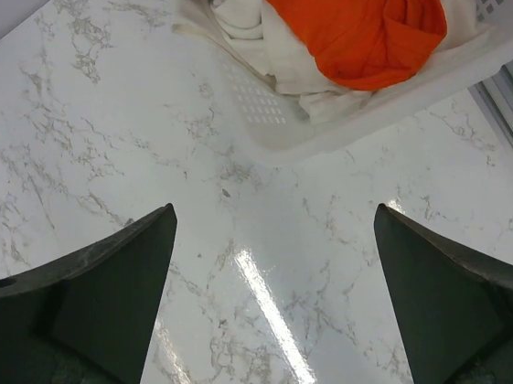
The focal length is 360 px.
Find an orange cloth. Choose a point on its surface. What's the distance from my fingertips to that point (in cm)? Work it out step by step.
Where the fingertips would meet: at (273, 215), depth ≈ 14.9 cm
Orange cloth: at (369, 22), depth ≈ 28.5 cm
Forward = object depth - fingertip depth = 28.5 - 14.9 = 13.6 cm
Right of the fingertips ≈ 7.5 cm
Down from the fingertips ≈ -13.5 cm
Total distance = √(forward² + right² + down²) = √(13.6² + 7.5² + (-13.5)²) = 20.6 cm
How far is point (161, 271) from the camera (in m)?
0.13
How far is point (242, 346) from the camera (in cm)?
40.7
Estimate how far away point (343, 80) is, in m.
0.30
